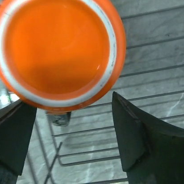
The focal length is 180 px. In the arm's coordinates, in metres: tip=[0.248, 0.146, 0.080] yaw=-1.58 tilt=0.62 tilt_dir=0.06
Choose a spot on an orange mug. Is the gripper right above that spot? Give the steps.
Orange mug: pixel (57, 40)
Going straight down, the gripper lands at: (73, 97)
Gap right in the image ≈ -0.005 m
Gap up in the image ≈ 0.049 m
Image right, in the arm's axes = (cos(yaw), sin(yaw)) = (cos(-1.58), sin(-1.58)) = (-0.009, -1.000)
Image up, in the arm's axes = (-sin(yaw), cos(yaw)) = (1.000, -0.009)
Move = gap right × image right + gap up × image up = -0.005 × (-0.009, -1.000) + 0.049 × (1.000, -0.009) = (0.049, 0.005) m
New position = tip + move = (0.248, 0.146) + (0.049, 0.005) = (0.297, 0.151) m
Length of the move = √(0.049² + 0.005²) = 0.049 m
Lined up (within 0.02 m)? 0.049 ≥ 0.02, so no
